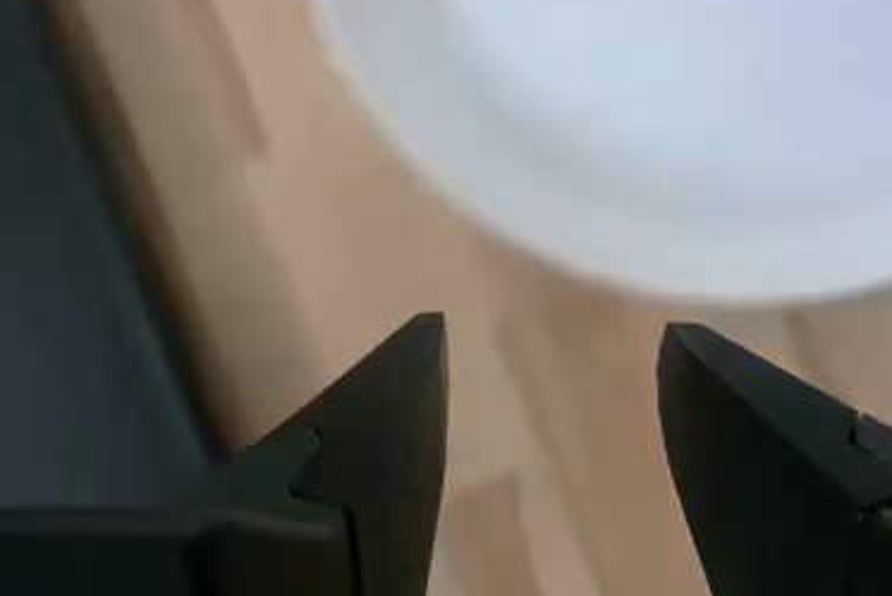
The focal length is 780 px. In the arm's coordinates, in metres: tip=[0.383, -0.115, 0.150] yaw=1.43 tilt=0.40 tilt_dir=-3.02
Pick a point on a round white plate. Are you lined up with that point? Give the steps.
Round white plate: pixel (759, 17)
Where the gripper would land: (565, 286)
Gap right in the image ≈ 0.068 m
Gap up in the image ≈ 0.092 m
Image right, in the arm's axes = (cos(yaw), sin(yaw)) = (cos(1.43), sin(1.43)) = (0.140, 0.990)
Image up, in the arm's axes = (-sin(yaw), cos(yaw)) = (-0.990, 0.140)
Move = gap right × image right + gap up × image up = 0.068 × (0.140, 0.990) + 0.092 × (-0.990, 0.140) = (-0.082, 0.080) m
Target = tip + move = (0.383, -0.115) + (-0.082, 0.080) = (0.301, -0.035) m
Length of the move = √((-0.082)² + 0.080²) = 0.115 m
Lined up (within 0.02 m)? 0.115 ≥ 0.02, so no
